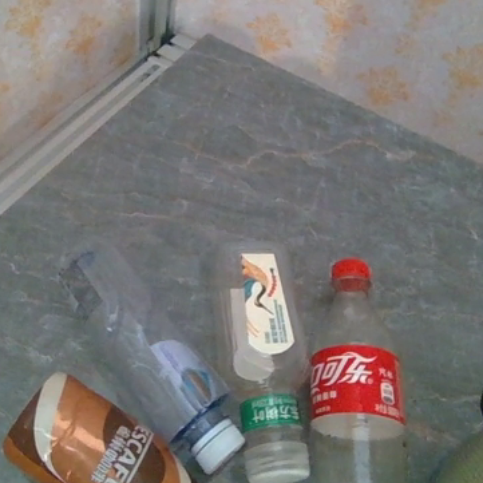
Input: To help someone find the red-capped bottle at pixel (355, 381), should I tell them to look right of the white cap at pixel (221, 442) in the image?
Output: yes
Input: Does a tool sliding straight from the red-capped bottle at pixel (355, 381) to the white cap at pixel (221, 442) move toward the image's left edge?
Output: yes
